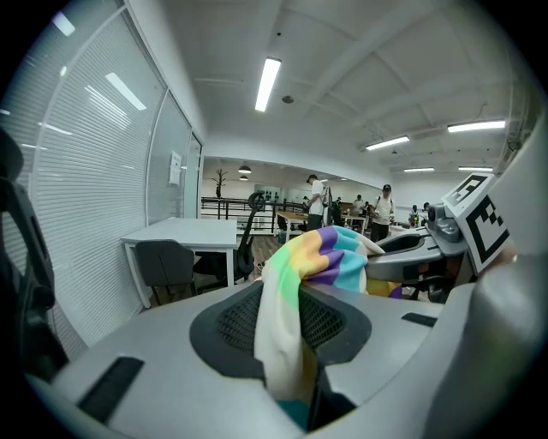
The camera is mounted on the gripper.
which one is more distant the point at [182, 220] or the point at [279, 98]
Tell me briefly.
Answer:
It's the point at [279, 98].
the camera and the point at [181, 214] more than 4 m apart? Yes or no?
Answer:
No
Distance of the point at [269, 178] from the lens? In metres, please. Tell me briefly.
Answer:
Depth: 5.00 m.
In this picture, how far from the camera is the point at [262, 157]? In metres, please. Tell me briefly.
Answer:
Estimated at 3.28 m.
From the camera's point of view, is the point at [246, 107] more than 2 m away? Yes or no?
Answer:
Yes
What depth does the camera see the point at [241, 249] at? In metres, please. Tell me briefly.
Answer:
1.06 m or so.
